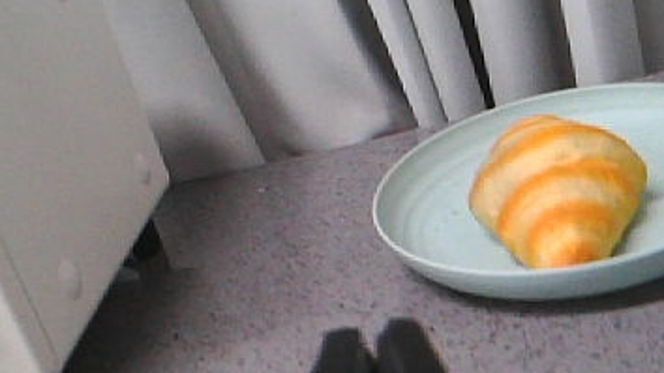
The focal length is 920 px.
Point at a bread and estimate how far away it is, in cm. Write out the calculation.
Position in the image: (558, 186)
Endpoints: (490, 153), (623, 230)
Apparent size = √((623 - 490)² + (230 - 153)²) = 154 px
Real size ≈ 7.4 cm
Distance = focal length × real size / apparent size = 920 × 7.4 / 154 = 44.2 cm
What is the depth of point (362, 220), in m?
0.529
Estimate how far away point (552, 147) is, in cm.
43.1
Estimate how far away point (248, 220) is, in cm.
56.9
